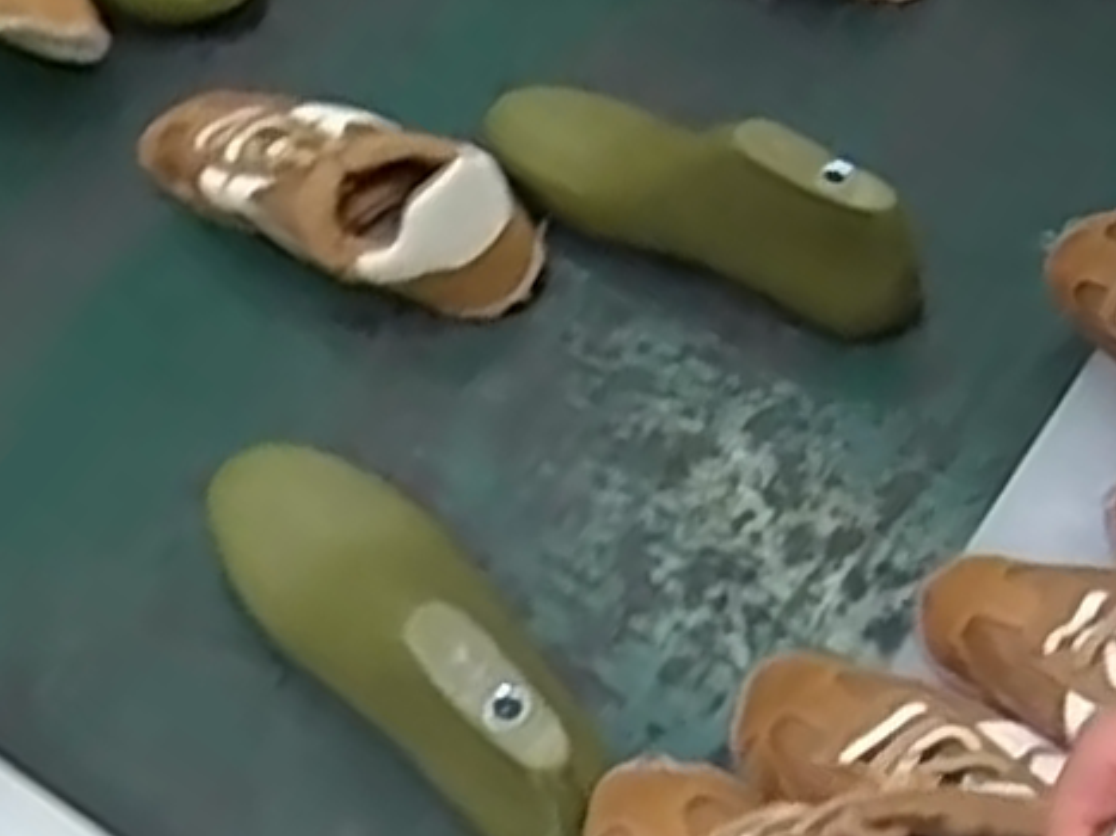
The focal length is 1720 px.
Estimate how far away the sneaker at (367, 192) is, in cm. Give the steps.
Opposite edges: (146, 128), (547, 259)
Real span across the view ≈ 21.0 cm
Span in pixels = √((547 − 146)² + (259 − 128)²) = 422 px
Distance from the camera = focal length × real span / span in pixels = 1720 × 21.0 / 422 = 85.6 cm
